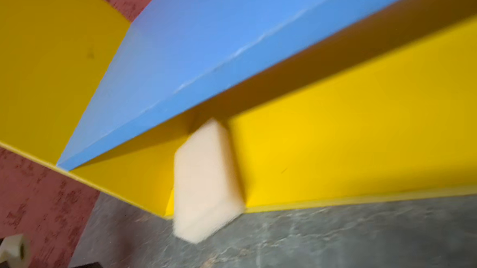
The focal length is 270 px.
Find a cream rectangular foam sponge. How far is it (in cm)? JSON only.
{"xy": [207, 193], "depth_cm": 25.4}
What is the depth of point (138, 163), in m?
0.335
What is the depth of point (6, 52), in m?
0.260
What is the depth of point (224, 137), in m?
0.291
